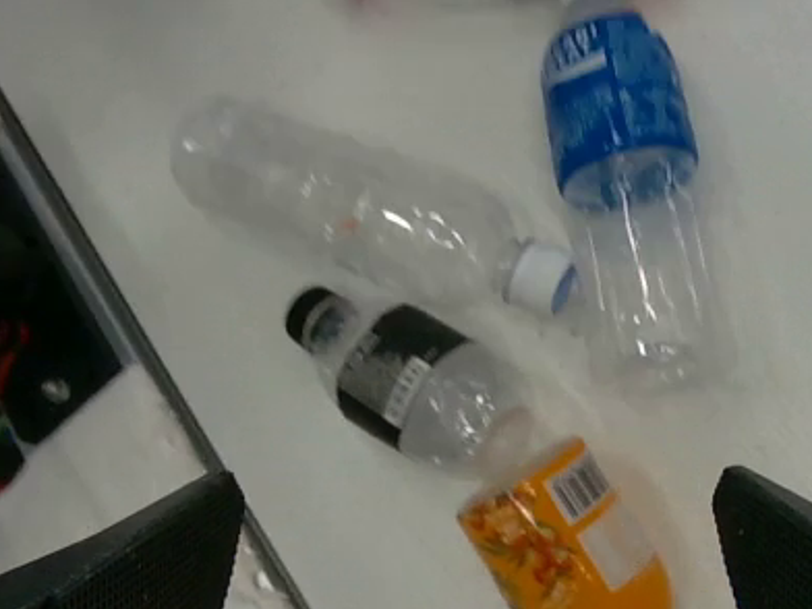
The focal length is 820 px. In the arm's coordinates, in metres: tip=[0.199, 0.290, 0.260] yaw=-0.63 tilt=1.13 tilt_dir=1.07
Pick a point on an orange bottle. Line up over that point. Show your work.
Orange bottle: at (576, 568)
Spot straight below the gripper: (606, 525)
Offset right in the picture ≈ -0.011 m
Offset up in the picture ≈ -0.017 m
Picture right, in the arm's axes = (cos(yaw), sin(yaw)) = (cos(-0.63), sin(-0.63)) = (0.808, -0.589)
Picture up, in the arm's axes = (-sin(yaw), cos(yaw)) = (0.589, 0.808)
Move = offset right × picture right + offset up × picture up = -0.011 × (0.808, -0.589) + (-0.017) × (0.589, 0.808) = (-0.019, -0.007) m
Target = tip + move = (0.199, 0.290) + (-0.019, -0.007) = (0.180, 0.283) m
Distance to move = √((-0.019)² + (-0.007)²) = 0.02025 m
Lined up already (within 0.02 m)? 0.02025 ≥ 0.02, so no
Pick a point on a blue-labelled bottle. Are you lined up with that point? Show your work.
Blue-labelled bottle: at (618, 112)
Spot straight below the gripper: (606, 525)
Offset right in the picture ≈ 0.013 m
Offset up in the picture ≈ 0.172 m
Picture right, in the arm's axes = (cos(yaw), sin(yaw)) = (cos(-0.63), sin(-0.63)) = (0.808, -0.589)
Picture up, in the arm's axes = (-sin(yaw), cos(yaw)) = (0.589, 0.808)
Move = offset right × picture right + offset up × picture up = 0.013 × (0.808, -0.589) + 0.172 × (0.589, 0.808) = (0.112, 0.131) m
Target = tip + move = (0.199, 0.290) + (0.112, 0.131) = (0.311, 0.421) m
Distance to move = √(0.112² + 0.131²) = 0.172 m
Lined up (within 0.02 m)? 0.172 ≥ 0.02, so no
